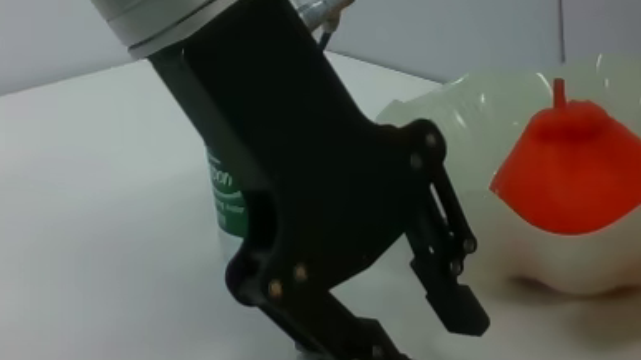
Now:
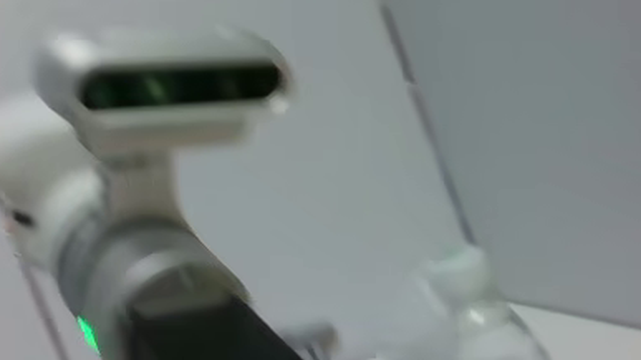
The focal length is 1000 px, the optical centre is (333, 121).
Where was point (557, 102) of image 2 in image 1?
out of view
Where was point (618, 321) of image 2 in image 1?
[383, 64]
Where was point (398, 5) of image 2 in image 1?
out of view
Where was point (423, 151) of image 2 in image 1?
out of view
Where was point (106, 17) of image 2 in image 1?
out of view
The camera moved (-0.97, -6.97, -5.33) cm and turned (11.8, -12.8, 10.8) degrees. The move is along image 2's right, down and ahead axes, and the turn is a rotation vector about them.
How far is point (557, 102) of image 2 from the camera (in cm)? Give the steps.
Same point in image 1: out of view, so can't triangulate
Estimated depth ≈ 78.0 cm
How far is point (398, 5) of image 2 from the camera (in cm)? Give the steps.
Same point in image 1: out of view, so can't triangulate
Estimated depth ≈ 94.6 cm
